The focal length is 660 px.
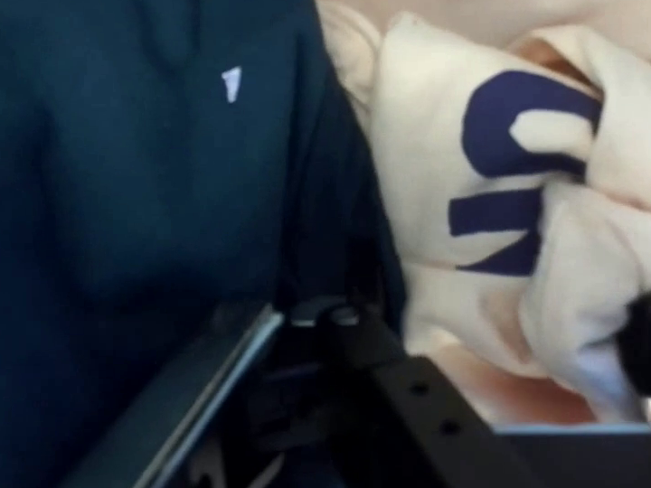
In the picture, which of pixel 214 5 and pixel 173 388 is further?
pixel 214 5

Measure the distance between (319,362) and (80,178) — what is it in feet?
0.181

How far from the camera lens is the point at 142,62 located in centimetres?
12.8

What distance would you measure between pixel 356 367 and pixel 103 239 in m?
0.054

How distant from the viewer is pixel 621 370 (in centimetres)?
13.5

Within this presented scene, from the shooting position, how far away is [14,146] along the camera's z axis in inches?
4.70

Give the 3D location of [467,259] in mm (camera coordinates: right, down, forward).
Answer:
(32, 4, 147)

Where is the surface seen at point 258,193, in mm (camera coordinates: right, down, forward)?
(-14, -10, 137)

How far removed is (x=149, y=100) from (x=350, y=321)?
0.186 feet

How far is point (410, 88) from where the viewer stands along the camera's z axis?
0.142 metres

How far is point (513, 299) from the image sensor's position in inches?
5.67

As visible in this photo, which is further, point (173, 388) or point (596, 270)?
point (596, 270)

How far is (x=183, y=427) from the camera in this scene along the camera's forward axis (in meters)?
0.097

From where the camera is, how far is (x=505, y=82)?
13.5 cm

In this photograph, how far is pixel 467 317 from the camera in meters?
0.147

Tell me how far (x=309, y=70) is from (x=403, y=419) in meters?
0.082

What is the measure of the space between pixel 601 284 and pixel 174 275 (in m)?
0.085

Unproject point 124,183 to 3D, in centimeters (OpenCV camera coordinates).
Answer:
(-3.7, -1.1, 12.6)

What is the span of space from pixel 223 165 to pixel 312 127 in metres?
0.023

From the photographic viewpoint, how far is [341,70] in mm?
155
